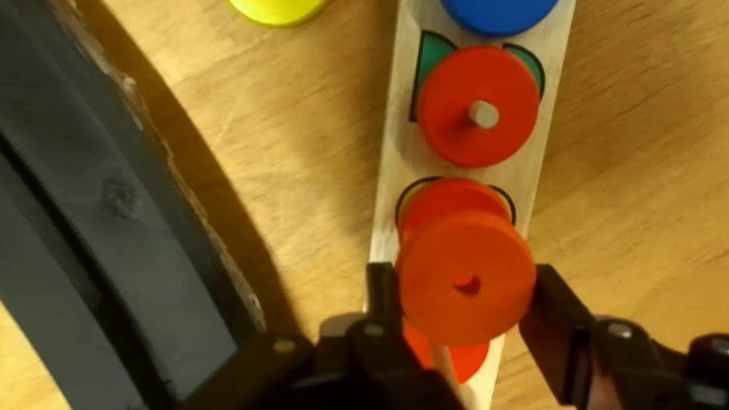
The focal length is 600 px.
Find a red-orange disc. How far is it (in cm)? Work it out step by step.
Position in the image: (456, 143)
Edge pixels: (468, 167), (488, 46)
Apparent span = √((488 − 468)² + (167 − 46)²) = 123 px
Real span ≈ 3.6 cm
Depth = focal length × real span ÷ apparent span = 600 × 3.6 ÷ 123 = 17.6 cm
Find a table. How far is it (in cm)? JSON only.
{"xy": [646, 172], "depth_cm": 21.6}
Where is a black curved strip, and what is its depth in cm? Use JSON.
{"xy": [97, 172], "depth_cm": 17.0}
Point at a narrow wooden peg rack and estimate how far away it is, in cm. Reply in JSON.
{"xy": [400, 151], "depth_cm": 19.7}
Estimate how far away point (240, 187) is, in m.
0.21
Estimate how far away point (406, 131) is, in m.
0.20
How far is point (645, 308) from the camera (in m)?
0.23
